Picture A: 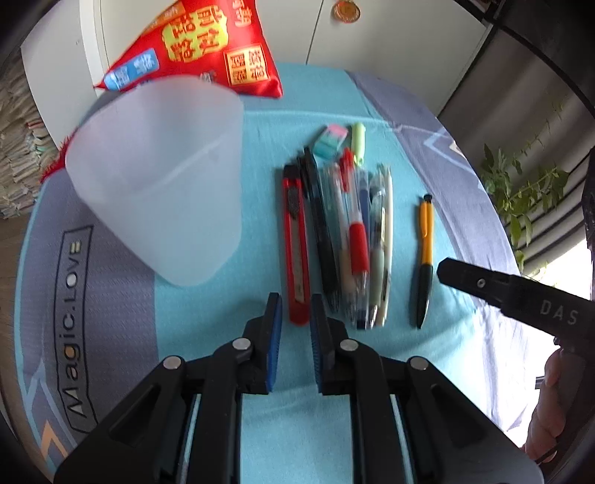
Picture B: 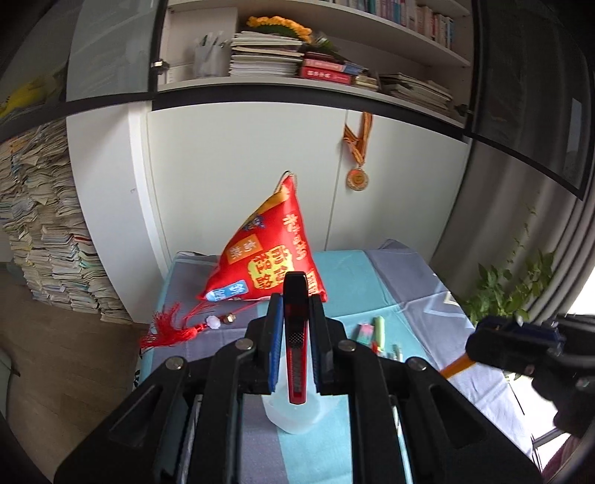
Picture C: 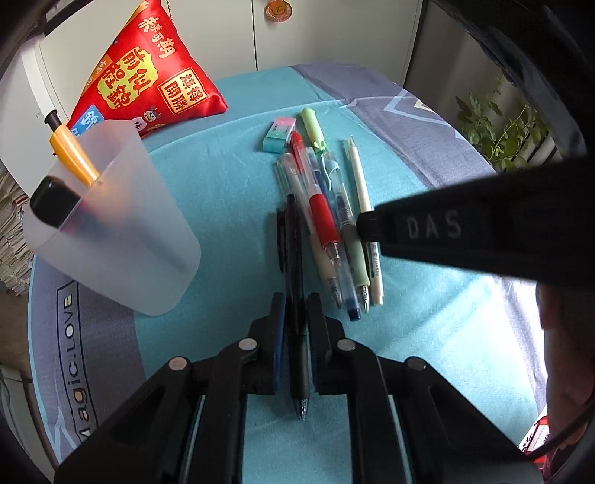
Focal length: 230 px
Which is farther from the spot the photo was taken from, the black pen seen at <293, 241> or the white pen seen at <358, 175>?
the white pen
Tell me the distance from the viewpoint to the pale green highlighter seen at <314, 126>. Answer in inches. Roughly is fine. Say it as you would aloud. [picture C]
eight inches
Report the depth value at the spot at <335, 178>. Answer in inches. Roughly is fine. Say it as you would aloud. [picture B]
twenty-five inches
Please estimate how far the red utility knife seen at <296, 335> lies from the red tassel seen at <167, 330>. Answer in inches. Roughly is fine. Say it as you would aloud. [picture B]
eleven inches
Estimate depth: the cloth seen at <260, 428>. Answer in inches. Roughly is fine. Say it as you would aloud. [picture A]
four inches
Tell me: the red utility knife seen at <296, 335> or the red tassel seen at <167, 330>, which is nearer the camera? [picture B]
the red utility knife
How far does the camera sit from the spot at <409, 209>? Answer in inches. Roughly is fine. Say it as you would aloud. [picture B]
twenty-nine inches
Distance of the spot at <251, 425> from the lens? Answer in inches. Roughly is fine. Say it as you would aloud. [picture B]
eight inches
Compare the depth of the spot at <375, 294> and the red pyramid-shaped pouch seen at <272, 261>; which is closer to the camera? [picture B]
the red pyramid-shaped pouch seen at <272, 261>
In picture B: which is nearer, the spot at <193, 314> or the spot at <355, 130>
the spot at <193, 314>
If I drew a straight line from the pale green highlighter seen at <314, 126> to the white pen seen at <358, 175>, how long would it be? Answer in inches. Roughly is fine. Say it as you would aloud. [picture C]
three inches
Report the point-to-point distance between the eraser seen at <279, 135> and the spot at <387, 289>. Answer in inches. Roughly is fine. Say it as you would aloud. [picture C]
six inches
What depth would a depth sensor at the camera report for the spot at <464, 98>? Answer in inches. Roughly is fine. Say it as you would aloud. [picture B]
twenty-two inches
